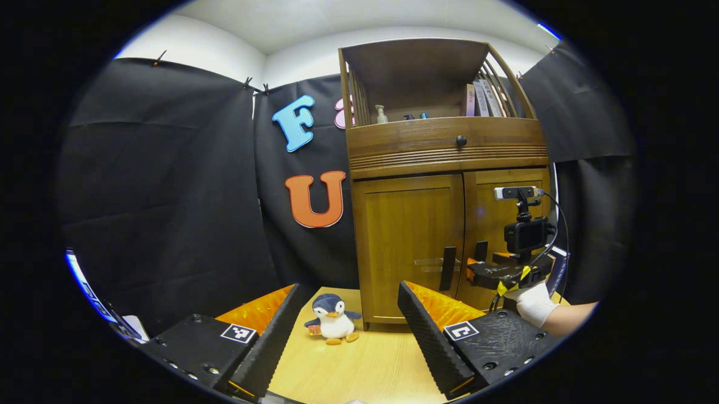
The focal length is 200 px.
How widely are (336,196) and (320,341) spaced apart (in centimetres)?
69.9

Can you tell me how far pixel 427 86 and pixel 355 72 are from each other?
33.6cm

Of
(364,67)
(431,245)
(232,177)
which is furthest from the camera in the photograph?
(232,177)

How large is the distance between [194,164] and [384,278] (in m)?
0.85

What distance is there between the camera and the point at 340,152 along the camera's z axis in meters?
0.90

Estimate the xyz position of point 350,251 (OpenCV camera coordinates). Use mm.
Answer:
(-41, 273, 907)

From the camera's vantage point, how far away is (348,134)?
18.49 inches

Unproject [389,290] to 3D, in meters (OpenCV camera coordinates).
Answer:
(0.087, 0.285, 0.494)

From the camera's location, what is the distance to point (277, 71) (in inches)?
36.64

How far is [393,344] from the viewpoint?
46.7 cm

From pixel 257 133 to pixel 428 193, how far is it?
946 millimetres

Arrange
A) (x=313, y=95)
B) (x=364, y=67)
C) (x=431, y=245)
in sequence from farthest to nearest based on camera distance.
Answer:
(x=313, y=95) → (x=364, y=67) → (x=431, y=245)

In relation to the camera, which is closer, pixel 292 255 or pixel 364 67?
pixel 364 67

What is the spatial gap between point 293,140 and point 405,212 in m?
0.75

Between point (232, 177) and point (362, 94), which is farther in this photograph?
point (232, 177)

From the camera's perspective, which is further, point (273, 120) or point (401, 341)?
point (273, 120)

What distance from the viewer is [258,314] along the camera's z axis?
3.50 inches

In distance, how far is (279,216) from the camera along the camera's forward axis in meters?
0.93

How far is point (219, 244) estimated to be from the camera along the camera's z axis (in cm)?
65.1

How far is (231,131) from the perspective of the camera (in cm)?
73.4

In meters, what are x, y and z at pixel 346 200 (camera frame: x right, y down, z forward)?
(-0.060, -0.010, 0.893)

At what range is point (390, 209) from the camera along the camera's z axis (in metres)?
0.46

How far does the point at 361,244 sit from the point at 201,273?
0.67 m
